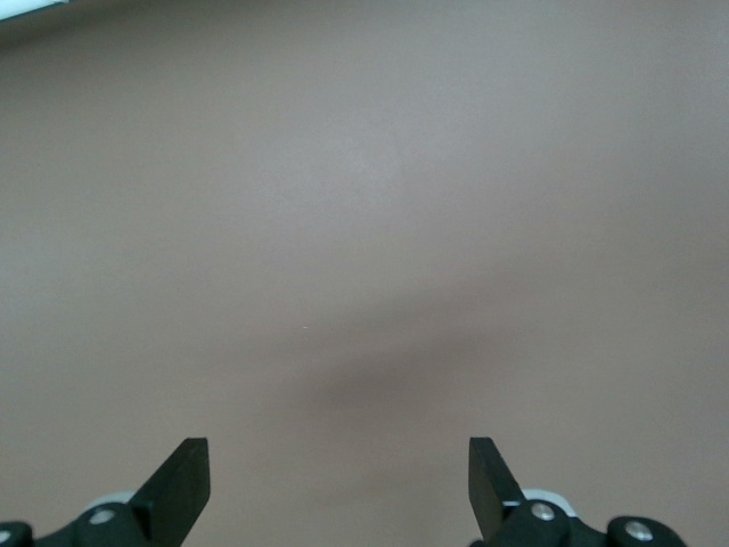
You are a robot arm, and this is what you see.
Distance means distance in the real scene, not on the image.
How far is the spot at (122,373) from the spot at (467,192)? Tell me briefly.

Around 0.510 m.

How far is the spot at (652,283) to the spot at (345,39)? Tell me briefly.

About 0.491 m apart.

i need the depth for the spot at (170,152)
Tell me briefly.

0.550 m or so.

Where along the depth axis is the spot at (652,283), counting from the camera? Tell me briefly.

0.561 m.

